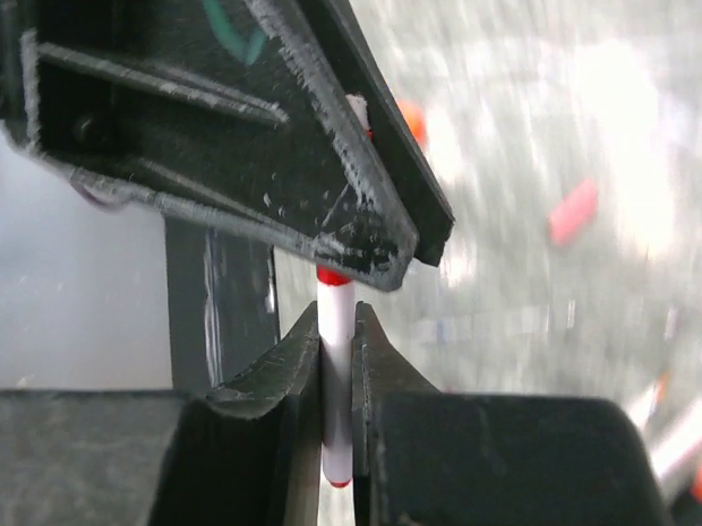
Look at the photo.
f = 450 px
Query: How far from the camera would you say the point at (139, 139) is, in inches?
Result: Roughly 3.8 in.
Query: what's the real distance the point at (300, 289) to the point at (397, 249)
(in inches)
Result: Roughly 10.7 in.
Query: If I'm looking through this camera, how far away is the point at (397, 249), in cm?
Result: Roughly 8.2 cm.
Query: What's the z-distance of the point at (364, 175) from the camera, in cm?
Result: Roughly 7.8 cm.
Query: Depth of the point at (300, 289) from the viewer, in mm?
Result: Roughly 347 mm.
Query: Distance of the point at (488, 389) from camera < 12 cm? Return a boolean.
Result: False
